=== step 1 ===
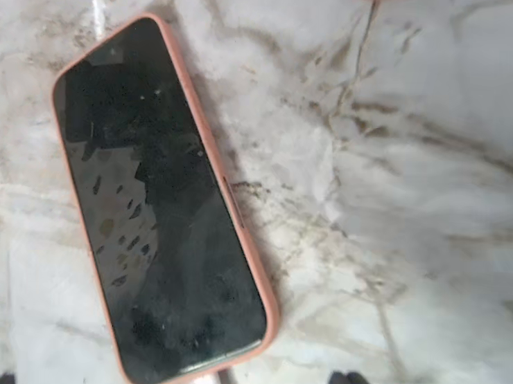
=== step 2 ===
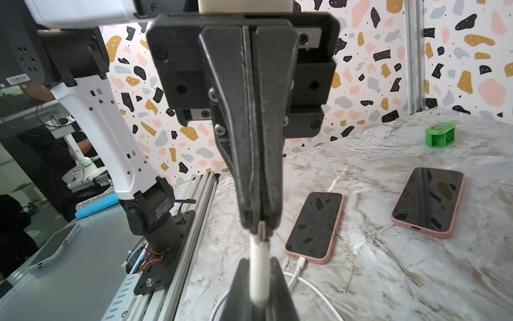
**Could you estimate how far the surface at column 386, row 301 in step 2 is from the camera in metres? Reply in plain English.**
The z-distance from the camera to the surface at column 386, row 301 in step 2 is 0.246 m.

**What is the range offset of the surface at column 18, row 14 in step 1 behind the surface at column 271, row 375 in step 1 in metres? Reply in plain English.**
Taking the surface at column 271, row 375 in step 1 as the reference, the surface at column 18, row 14 in step 1 is farther away by 0.061 m.

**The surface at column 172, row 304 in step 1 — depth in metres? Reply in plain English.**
The picture puts the surface at column 172, row 304 in step 1 at a depth of 0.196 m.

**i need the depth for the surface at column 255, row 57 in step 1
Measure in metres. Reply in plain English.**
The camera is separated from the surface at column 255, row 57 in step 1 by 0.204 m.

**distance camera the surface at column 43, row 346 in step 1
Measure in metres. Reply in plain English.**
The depth of the surface at column 43, row 346 in step 1 is 0.228 m.

